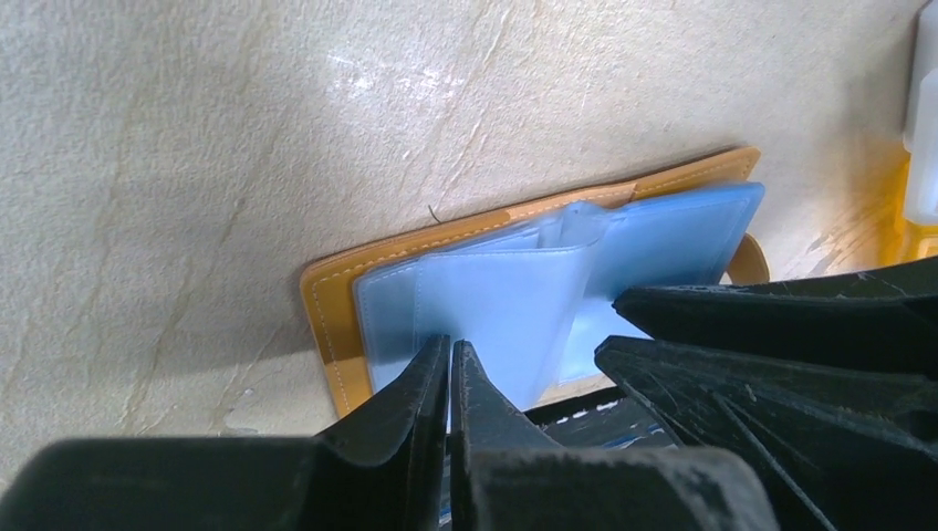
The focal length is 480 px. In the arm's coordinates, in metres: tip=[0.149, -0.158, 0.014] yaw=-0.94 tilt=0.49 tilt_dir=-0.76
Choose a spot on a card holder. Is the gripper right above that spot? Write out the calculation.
Card holder: pixel (521, 299)
Going straight down, the gripper lands at: (436, 323)
Error right in the image ≈ 0.024 m
Error up in the image ≈ 0.012 m
Image right, in the arm's axes = (cos(yaw), sin(yaw)) = (cos(-0.94), sin(-0.94)) = (0.590, -0.808)
Image up, in the arm's axes = (-sin(yaw), cos(yaw)) = (0.808, 0.590)
Move = error right × image right + error up × image up = 0.024 × (0.590, -0.808) + 0.012 × (0.808, 0.590) = (0.024, -0.012) m
New position = tip + move = (0.149, -0.158) + (0.024, -0.012) = (0.173, -0.170) m
Length of the move = √(0.024² + (-0.012)²) = 0.027 m
Lined up (within 0.02 m)? 0.027 ≥ 0.02, so no
